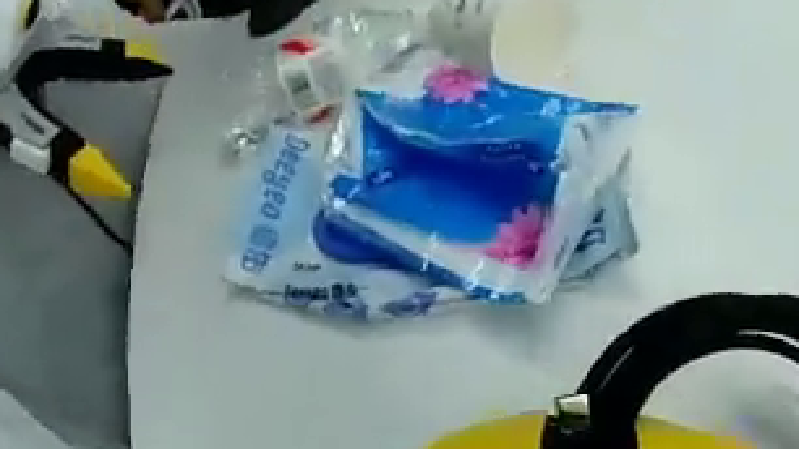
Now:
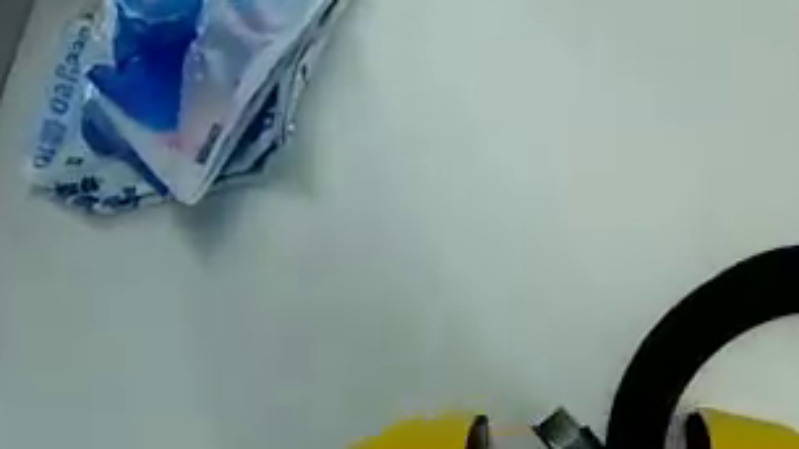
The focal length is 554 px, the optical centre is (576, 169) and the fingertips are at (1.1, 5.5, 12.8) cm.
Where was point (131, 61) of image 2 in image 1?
[382, 176]
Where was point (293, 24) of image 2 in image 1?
[612, 157]
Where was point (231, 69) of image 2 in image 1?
[573, 189]
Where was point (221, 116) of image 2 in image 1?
[570, 230]
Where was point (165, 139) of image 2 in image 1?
[482, 249]
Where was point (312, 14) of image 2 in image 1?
[621, 149]
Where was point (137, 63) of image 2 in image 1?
[394, 179]
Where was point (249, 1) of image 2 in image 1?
[591, 132]
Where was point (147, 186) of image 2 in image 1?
[456, 292]
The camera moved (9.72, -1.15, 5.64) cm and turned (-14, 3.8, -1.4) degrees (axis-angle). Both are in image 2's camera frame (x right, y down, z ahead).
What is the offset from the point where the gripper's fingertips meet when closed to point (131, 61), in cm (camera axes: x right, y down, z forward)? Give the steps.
Match in image 1: (382, 176)
Lens distortion: too large to triangulate
Depth by eye ≈ 18.5 cm
Right of the camera ≈ -20.0 cm
Down from the camera ≈ -4.9 cm
Offset = (right, down, depth) - fingertips = (-20.0, -4.9, 18.5) - (1.1, 5.5, 12.8) = (-21.1, -10.4, 5.7) cm
Between the fingers? no
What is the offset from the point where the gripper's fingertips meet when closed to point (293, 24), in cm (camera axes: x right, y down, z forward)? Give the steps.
Match in image 1: (612, 157)
Lens distortion: too large to triangulate
Depth by eye ≈ 16.7 cm
Right of the camera ≈ -9.7 cm
Down from the camera ≈ -5.0 cm
Offset = (right, down, depth) - fingertips = (-9.7, -5.0, 16.7) - (1.1, 5.5, 12.8) = (-10.8, -10.5, 3.9) cm
Between the fingers? no
